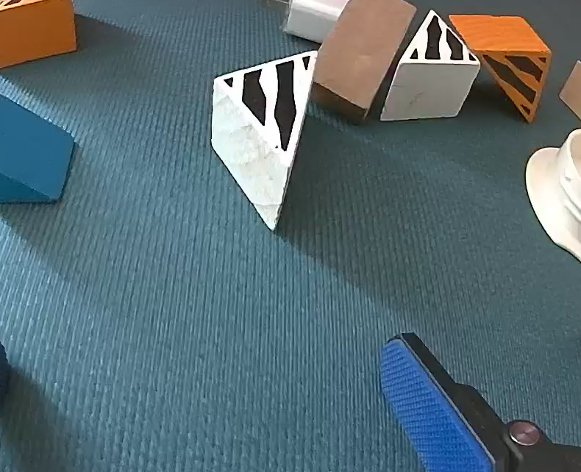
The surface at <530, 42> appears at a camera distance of 0.164 m.
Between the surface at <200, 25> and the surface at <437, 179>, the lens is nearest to the surface at <437, 179>.
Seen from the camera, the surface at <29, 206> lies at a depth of 0.126 m.
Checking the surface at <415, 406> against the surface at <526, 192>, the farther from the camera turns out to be the surface at <526, 192>.
